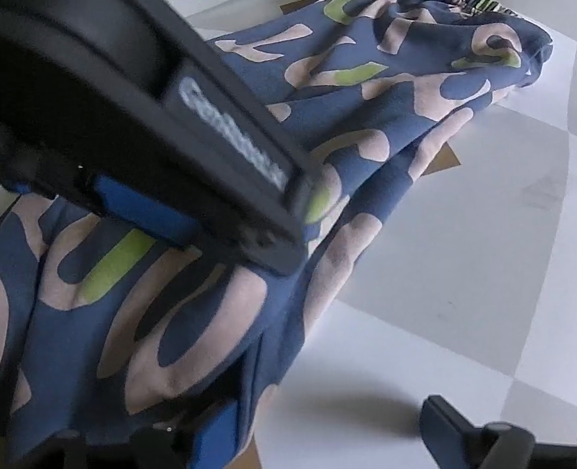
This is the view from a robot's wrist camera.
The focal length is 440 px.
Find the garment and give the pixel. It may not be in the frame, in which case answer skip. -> (381, 89)
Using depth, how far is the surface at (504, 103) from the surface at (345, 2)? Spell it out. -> seventeen centimetres
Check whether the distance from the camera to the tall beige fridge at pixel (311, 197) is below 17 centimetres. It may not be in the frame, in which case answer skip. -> skip
